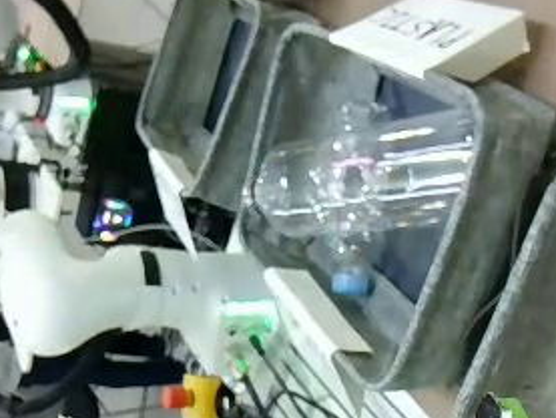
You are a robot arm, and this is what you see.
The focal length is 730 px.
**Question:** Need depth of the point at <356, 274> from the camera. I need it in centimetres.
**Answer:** 62.3 centimetres.

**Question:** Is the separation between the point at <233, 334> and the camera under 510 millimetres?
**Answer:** No.

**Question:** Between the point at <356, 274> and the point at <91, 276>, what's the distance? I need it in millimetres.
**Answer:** 418 millimetres.

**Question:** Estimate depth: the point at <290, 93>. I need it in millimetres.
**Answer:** 669 millimetres.

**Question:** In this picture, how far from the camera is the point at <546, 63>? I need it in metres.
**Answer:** 0.501 metres.

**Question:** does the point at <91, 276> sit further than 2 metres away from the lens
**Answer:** No.

